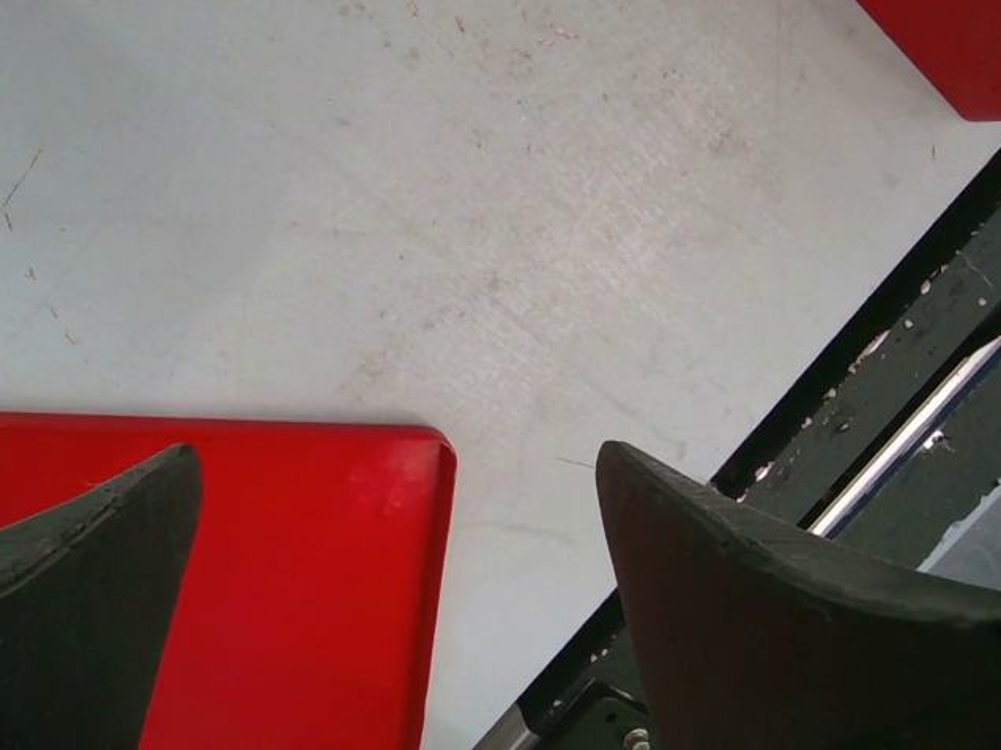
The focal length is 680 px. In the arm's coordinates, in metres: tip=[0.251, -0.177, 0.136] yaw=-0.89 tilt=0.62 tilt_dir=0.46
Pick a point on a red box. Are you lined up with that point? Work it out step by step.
Red box: at (986, 41)
Where the gripper would land if lowered vertically: (352, 329)
Error right in the picture ~ 0.231 m
Error up in the picture ~ 0.106 m
Picture right, in the arm's axes = (cos(yaw), sin(yaw)) = (cos(-0.89), sin(-0.89)) = (0.629, -0.777)
Picture up, in the arm's axes = (-sin(yaw), cos(yaw)) = (0.777, 0.629)
Move = error right * picture right + error up * picture up = 0.231 * (0.629, -0.777) + 0.106 * (0.777, 0.629) = (0.228, -0.113) m
Target = tip + move = (0.251, -0.177) + (0.228, -0.113) = (0.479, -0.290) m
Distance to move = sqrt(0.228**2 + (-0.113)**2) = 0.254 m
Lined up (within 0.02 m)? 0.254 >= 0.02, so no
